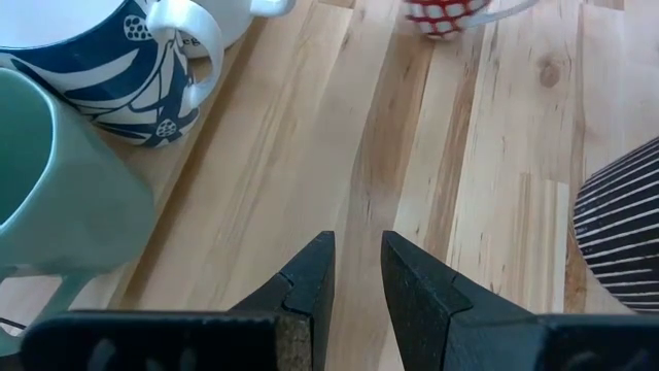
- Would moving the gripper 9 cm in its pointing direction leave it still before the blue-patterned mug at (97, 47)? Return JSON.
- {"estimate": false}
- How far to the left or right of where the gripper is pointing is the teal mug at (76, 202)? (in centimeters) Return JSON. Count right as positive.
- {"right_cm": -12}
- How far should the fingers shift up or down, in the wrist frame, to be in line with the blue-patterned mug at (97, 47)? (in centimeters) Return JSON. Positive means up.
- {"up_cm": 6}
